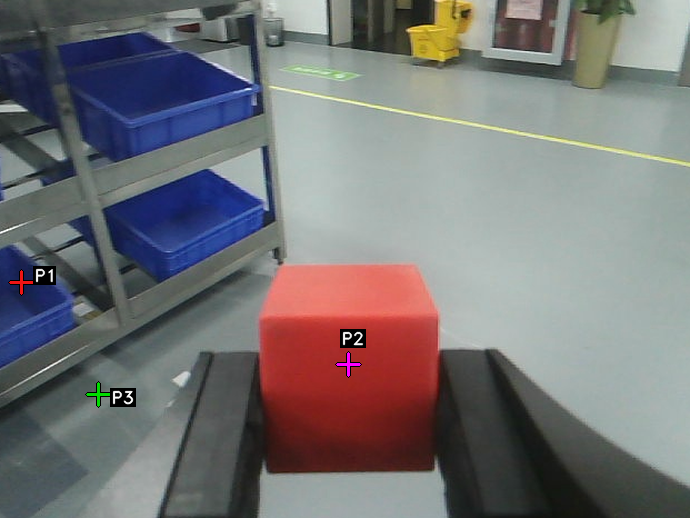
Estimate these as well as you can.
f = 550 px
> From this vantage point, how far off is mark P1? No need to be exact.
About 1.6 metres
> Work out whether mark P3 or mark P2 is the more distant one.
Mark P3
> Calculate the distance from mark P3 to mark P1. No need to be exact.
About 0.4 metres
